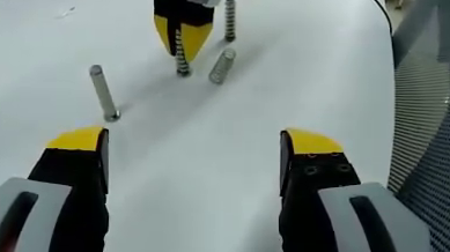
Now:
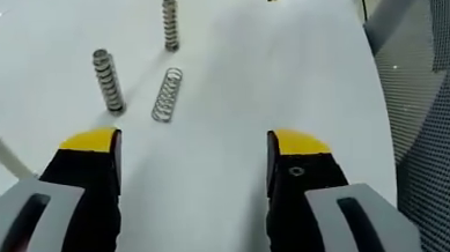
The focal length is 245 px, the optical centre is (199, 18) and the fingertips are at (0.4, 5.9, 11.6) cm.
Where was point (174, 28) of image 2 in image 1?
[232, 22]
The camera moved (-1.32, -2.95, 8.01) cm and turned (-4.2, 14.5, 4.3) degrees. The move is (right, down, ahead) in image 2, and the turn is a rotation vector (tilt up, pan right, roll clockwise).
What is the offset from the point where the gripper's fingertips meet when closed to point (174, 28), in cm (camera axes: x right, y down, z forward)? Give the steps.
In image 1: (232, 22)
Lens distortion: small
Without the rotation = (232, 22) rotated by (4.2, -14.5, -4.3) degrees = (169, 4)
Parallax in y = 4 - 28 = -24 px
Pixels from centre = 4 - 18 = -14 px
Depth = (focal length × move down - pixels from centre × move ahead) / parallax = (245 × (-2.95) - (-14) × 8.01) / (-24) = (-722.75 - (-112.14)) / (-24) = -610.61 / (-24) = 25.4 cm
Right of the camera = (x - centre x) × depth / focal length = (174 - 199) × 25.4 / 245 = -2.6 cm
Down from the camera = (y - centre y) × depth / focal length = (28 - 18) × 25.4 / 245 = 1.0 cm
From the fingertips = (right, down, depth) - fingertips = (-2.6, 1.0, 25.4) - (0.4, 5.9, 11.6) = (-3.0, -4.9, 13.8) cm
Would the fingertips close on that exact spot? no
